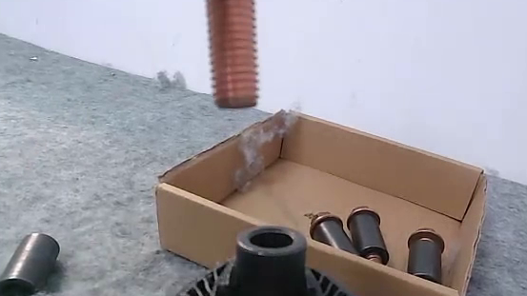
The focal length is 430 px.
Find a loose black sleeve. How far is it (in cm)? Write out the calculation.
Pixel: (27, 266)
Edges: (9, 259), (47, 282)
Apparent size = sqrt((47 - 9)**2 + (282 - 259)**2) = 44 px
True size ~ 2.2 cm
Depth = focal length * true size / apparent size = 430 * 2.2 / 44 = 21.5 cm
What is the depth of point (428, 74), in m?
0.407
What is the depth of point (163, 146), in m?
0.379
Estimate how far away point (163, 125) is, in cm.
41.7
